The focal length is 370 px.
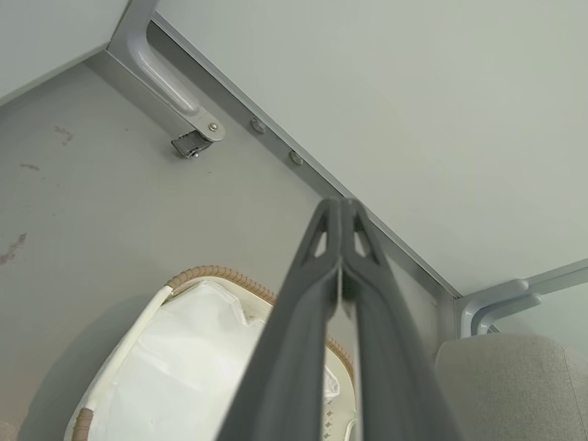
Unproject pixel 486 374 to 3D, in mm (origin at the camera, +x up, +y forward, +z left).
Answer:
(-249, 580, -312)

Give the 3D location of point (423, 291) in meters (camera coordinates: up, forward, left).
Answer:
(-0.186, 0.951, -0.342)

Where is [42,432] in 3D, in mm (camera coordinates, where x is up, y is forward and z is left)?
(-214, 399, 253)

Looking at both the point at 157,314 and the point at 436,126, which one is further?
the point at 436,126

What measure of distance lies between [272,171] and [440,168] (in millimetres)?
338

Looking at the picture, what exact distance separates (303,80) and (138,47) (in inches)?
10.28

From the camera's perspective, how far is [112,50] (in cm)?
53.1

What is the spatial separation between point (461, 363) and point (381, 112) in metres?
0.461

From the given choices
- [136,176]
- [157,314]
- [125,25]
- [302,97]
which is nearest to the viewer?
[157,314]

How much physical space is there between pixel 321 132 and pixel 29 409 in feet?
1.857

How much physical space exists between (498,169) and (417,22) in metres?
0.311

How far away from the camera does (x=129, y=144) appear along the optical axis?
23.11 inches

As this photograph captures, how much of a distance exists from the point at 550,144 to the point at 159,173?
0.655 metres

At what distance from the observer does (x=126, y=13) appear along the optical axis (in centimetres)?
48.2

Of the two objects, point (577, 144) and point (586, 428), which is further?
point (577, 144)

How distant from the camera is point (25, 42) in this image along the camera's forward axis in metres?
0.364

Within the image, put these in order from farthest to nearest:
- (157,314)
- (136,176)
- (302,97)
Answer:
(302,97) → (136,176) → (157,314)

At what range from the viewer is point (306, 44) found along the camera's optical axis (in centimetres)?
57.8

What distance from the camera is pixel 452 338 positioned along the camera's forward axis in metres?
0.891

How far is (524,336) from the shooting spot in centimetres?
60.0

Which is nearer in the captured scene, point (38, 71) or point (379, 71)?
point (38, 71)

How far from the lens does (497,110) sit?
0.563 metres

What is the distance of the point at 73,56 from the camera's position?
0.474 metres
